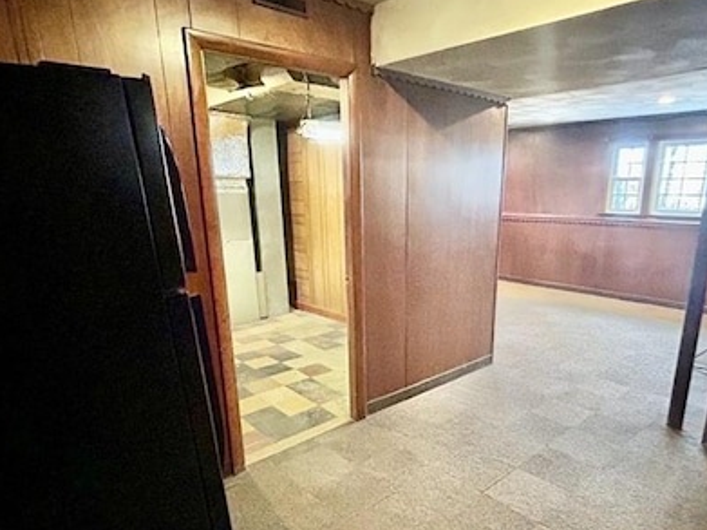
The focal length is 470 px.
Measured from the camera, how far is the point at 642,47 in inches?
86.8

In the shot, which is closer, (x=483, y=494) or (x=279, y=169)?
(x=483, y=494)

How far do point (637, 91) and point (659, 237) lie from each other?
226cm

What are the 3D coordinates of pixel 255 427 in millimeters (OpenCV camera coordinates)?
(-641, 1105, 3107)

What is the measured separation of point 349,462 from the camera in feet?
8.45

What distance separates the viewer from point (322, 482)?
7.91 ft

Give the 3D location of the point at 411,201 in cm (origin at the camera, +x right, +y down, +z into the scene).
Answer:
(40, -40, 319)

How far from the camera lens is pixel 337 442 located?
9.23 ft

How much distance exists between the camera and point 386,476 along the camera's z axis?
2.41 meters

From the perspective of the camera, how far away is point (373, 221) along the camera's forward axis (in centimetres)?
300

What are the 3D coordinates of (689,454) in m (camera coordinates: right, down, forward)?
(1.99, 1.12, 2.41)

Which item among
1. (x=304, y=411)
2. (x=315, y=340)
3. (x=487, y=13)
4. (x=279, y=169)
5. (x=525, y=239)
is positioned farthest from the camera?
(x=525, y=239)

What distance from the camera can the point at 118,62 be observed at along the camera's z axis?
212cm

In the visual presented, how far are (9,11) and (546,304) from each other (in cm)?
589

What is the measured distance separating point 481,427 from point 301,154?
3.90 m

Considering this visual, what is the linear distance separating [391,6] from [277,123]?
328 centimetres

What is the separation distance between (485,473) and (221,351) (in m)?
1.56

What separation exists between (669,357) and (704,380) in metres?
0.66

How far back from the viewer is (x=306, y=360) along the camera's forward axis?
437cm

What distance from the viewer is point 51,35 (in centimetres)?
198

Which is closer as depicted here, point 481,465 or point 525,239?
point 481,465

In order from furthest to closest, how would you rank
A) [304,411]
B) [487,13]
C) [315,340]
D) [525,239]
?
[525,239] > [315,340] > [304,411] > [487,13]

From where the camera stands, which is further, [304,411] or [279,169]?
[279,169]
